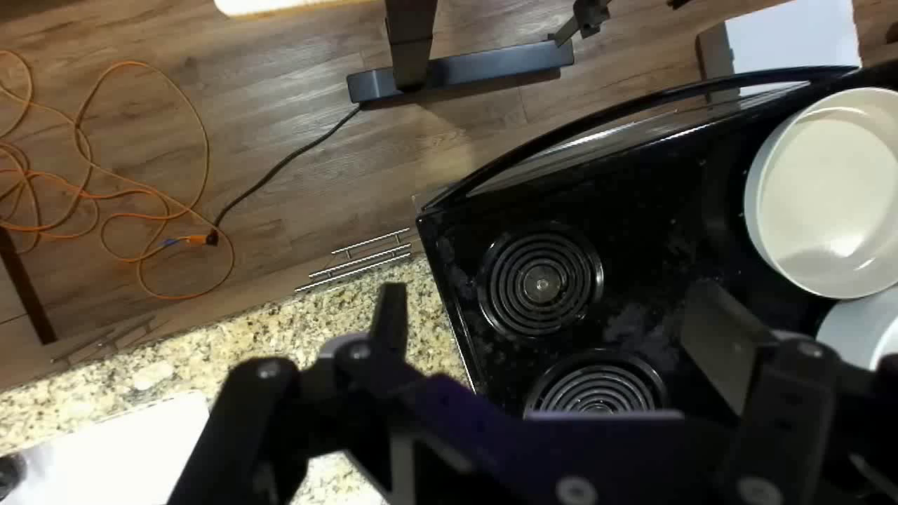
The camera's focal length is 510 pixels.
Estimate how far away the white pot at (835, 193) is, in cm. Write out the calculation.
Real size ≈ 26.3 cm
Edge pixels: (820, 100), (820, 295)
Size in the image = 295 - 100 = 195 px
Distance from the camera = focal length × real size / size in the image = 510 × 26.3 / 195 = 68.8 cm
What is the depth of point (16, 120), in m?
1.465
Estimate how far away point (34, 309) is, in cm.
151.9
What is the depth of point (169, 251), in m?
1.548
